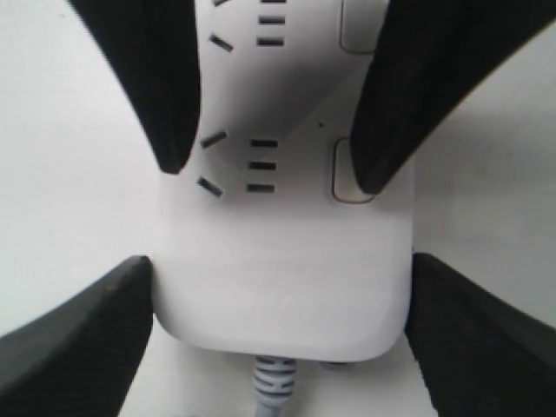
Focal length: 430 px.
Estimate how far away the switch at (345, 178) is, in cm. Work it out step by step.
Physical size ≈ 1.5 cm
Opposite edges: (334, 151), (356, 203)
Size in the image = √((356 - 334)² + (203 - 151)²) = 56 px
Distance = focal length × physical size / size in the image = 430 × 1.5 / 56 = 11.5 cm
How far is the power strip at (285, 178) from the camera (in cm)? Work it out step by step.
Physical size ≈ 6.8 cm
Opposite edges: (163, 175), (412, 182)
Size in the image = √((412 - 163)² + (182 - 175)²) = 249 px
Distance = focal length × physical size / size in the image = 430 × 6.8 / 249 = 11.7 cm
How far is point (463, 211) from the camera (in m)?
0.136
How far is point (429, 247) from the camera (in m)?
0.136
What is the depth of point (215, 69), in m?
0.123
